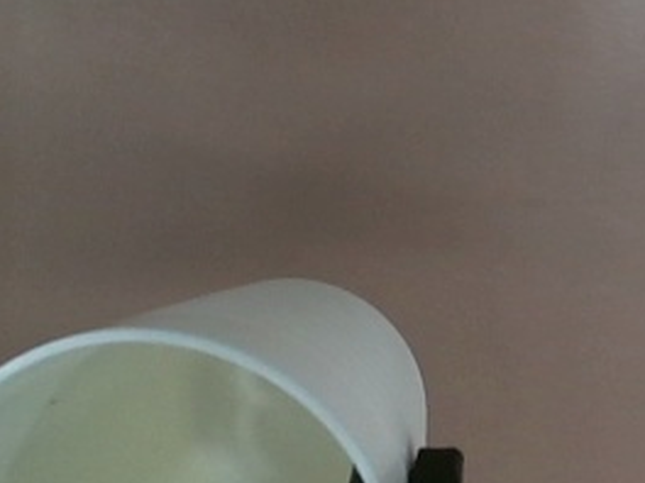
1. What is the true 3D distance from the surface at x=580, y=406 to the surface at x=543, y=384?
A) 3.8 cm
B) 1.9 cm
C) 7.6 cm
B
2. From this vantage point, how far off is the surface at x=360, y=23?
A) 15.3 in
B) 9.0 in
A
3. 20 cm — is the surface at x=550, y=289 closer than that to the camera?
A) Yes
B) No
B
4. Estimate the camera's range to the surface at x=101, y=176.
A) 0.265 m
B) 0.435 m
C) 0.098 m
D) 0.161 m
B
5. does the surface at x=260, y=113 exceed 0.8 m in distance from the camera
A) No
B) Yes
A
